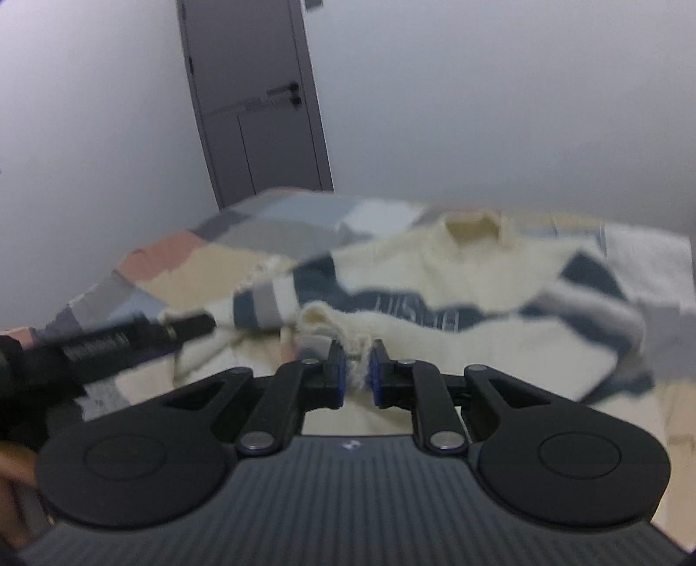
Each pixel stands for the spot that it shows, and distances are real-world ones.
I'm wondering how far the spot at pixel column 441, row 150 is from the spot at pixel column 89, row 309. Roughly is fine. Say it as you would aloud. one hundred twenty-four centimetres
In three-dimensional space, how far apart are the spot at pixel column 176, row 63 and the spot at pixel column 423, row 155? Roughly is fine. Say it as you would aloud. one hundred seventy-five centimetres
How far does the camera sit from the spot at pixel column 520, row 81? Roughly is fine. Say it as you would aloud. eighty-two centimetres
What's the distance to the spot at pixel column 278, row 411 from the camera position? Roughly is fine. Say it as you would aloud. seven centimetres
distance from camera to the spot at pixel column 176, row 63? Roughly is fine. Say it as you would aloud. one hundred fifty-six centimetres
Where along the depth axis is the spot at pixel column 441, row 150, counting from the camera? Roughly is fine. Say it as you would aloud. one hundred thirteen centimetres
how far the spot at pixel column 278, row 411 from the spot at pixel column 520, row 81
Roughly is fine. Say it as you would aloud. one hundred eighteen centimetres
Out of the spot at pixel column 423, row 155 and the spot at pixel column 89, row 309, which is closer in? the spot at pixel column 89, row 309
